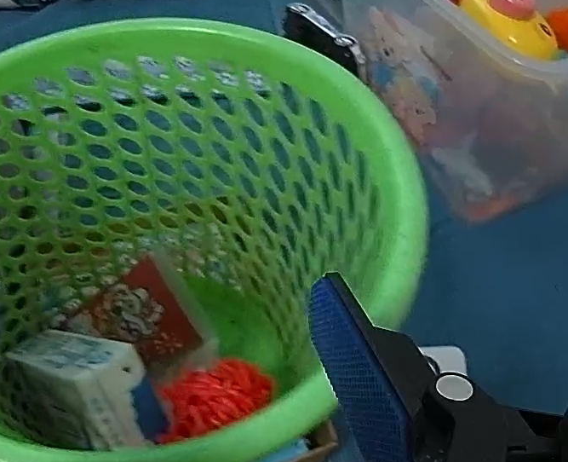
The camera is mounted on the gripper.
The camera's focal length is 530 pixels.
What's the distance to pixel column 117, row 424 from the camera position in m? 0.266 m
Checking: how far is pixel column 219, row 151 from my camera right now in m? 0.353 m
how far away is pixel column 443, row 127 from the camera in this shot
I need it in m. 0.595 m
Quick one: pixel column 477, row 318 or pixel column 421, row 376, which is farther out from the camera? pixel column 477, row 318
Measure the straight-line distance from pixel column 219, row 151 to pixel column 177, row 343. I need it in m. 0.140 m
